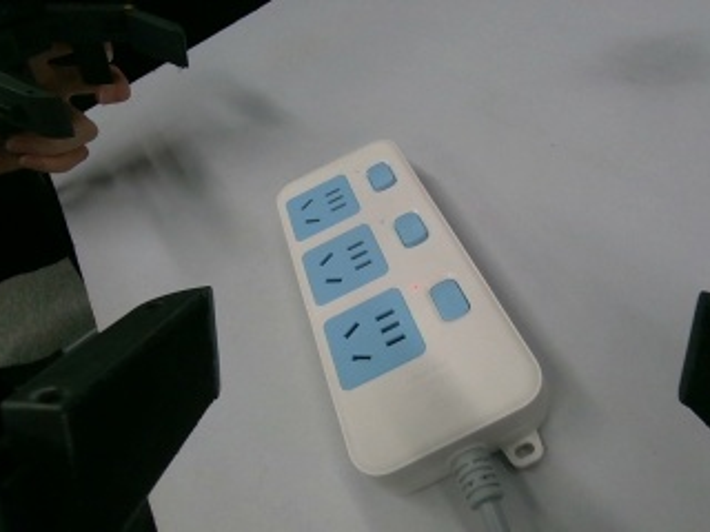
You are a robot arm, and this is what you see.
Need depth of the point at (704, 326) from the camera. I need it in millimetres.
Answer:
80 millimetres
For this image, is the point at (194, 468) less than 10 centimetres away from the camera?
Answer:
no
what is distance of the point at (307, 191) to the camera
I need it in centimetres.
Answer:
25.4 centimetres
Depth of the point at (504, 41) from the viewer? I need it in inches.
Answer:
12.9 inches
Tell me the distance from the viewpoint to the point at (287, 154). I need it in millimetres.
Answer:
339 millimetres
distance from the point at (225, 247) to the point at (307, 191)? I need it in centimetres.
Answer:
7.6 centimetres
